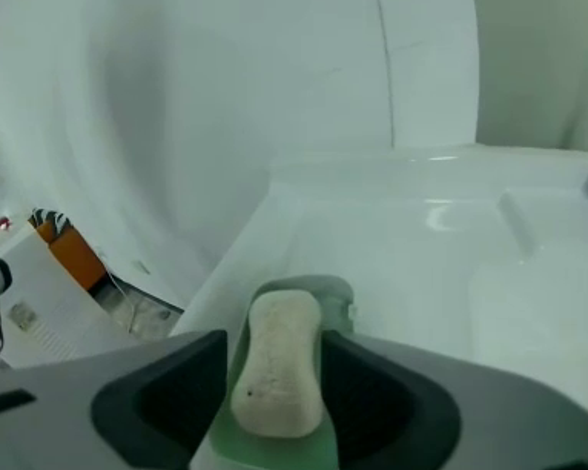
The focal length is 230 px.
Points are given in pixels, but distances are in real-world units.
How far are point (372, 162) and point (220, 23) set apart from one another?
265 mm

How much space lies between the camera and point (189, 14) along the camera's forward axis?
0.216 m

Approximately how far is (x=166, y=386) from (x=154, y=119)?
455 millimetres

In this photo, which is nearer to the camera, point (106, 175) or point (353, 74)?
point (353, 74)

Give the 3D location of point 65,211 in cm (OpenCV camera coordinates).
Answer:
(-136.0, -11.6, 99.9)

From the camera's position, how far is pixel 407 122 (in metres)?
0.234

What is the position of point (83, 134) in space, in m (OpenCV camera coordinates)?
(-0.600, -0.282, 0.469)

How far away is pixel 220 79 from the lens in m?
0.271

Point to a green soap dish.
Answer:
(301,450)

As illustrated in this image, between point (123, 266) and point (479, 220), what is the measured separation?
1.365 metres

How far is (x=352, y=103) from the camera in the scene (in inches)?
9.55

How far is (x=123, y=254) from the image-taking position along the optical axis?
0.900 m

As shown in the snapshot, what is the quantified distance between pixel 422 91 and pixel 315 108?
125 mm

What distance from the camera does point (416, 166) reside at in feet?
0.803

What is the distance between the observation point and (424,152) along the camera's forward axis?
0.244 meters

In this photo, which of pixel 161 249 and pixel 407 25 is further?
pixel 161 249

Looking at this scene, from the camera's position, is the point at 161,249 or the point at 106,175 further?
the point at 161,249

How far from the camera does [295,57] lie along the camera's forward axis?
0.745ft
